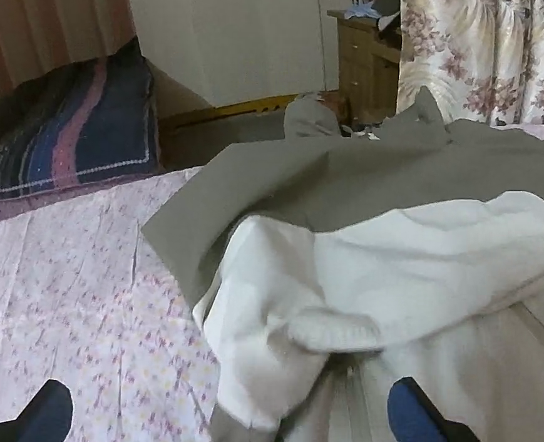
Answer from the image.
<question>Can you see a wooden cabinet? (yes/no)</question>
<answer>Yes</answer>
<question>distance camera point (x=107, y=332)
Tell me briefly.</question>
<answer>About 25.5 cm from the camera.</answer>
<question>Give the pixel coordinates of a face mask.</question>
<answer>I can't find the face mask in this picture.</answer>
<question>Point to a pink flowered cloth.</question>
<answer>(x=27, y=275)</answer>
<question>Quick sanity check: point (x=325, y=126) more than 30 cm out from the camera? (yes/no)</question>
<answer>Yes</answer>
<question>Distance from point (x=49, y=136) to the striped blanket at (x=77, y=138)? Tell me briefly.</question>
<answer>15.7 cm or so.</answer>
